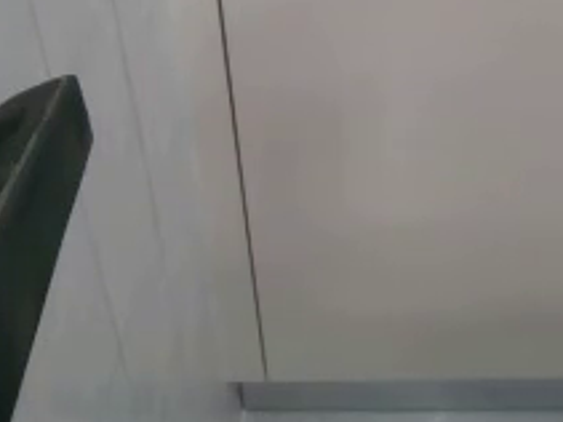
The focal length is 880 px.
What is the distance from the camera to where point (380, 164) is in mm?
631

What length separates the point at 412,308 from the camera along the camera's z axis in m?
0.726

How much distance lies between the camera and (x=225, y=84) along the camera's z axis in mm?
595

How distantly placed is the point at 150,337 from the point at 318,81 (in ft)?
0.668

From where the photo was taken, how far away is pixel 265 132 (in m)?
0.618

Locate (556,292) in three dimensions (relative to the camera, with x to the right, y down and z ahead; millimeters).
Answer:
(226, 66, 707)

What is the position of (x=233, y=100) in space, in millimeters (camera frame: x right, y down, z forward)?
(-33, -78, 603)

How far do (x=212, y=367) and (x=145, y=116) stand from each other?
29.8cm

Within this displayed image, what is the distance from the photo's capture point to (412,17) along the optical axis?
0.553 m

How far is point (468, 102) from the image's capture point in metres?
0.593

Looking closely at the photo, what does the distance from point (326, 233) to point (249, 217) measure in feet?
0.200

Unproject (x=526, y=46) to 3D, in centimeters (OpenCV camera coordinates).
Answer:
(16.3, -11.0, 56.1)

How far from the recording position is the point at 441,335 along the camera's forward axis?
0.747m

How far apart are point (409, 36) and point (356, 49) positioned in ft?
0.120

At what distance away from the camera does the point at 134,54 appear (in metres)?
0.464

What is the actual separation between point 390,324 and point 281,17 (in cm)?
30.0

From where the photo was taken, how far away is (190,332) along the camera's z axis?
63.3 centimetres

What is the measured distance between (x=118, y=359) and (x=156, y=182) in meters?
0.117
